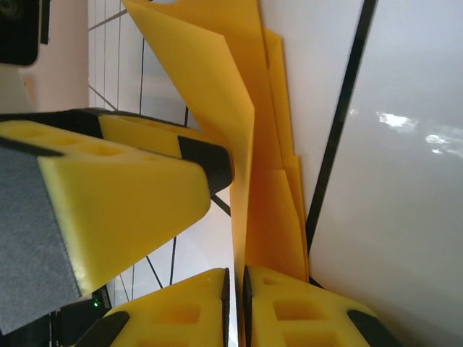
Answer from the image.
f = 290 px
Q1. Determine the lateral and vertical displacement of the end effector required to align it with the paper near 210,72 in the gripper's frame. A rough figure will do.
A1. 1 cm left / 6 cm up

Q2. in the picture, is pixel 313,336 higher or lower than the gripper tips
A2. Lower

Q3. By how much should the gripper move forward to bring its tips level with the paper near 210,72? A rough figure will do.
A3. Approx. 4 cm

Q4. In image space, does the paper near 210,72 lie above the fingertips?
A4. Yes

